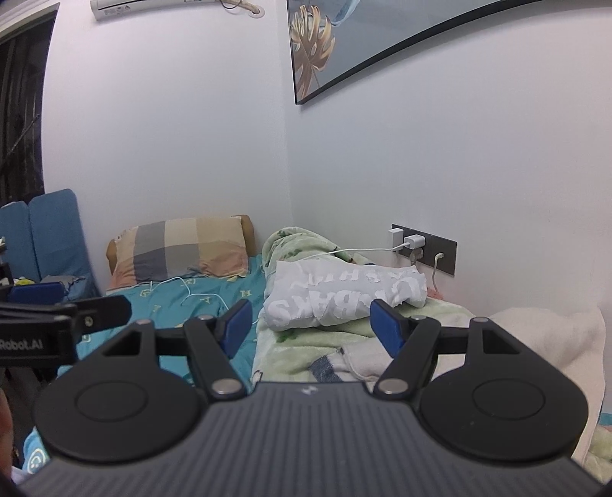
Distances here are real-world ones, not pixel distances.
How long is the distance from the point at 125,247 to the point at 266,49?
1418 mm

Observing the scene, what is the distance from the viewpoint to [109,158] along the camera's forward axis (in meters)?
1.284

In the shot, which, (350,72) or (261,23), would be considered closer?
(350,72)

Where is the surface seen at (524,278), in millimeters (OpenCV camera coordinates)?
(443, 84, 464)

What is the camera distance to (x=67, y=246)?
47.83 inches

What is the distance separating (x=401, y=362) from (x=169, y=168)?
1.648 meters

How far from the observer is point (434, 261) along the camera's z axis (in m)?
0.668

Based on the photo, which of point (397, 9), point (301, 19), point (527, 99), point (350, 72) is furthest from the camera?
point (301, 19)

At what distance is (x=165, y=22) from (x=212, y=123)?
2.673 feet

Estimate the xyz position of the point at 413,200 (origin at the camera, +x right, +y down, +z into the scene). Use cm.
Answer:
(28.9, -10.5, 76.6)

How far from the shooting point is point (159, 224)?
132.9 centimetres

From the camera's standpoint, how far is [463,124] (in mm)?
549

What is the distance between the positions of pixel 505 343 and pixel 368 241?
96.6cm

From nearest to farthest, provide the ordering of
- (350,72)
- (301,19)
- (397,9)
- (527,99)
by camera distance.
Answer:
(527,99) → (397,9) → (350,72) → (301,19)

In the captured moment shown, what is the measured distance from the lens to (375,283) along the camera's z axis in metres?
0.430

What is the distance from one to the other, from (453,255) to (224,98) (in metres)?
1.473

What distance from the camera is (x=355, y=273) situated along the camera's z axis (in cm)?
46.9

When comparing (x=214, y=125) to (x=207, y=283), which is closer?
(x=207, y=283)

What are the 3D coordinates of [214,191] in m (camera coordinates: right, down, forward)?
(-0.555, -0.263, 1.546)

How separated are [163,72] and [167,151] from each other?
50.5cm

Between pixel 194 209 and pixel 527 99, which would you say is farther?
pixel 194 209

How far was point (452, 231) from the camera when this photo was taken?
0.646m

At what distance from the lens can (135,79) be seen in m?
1.242
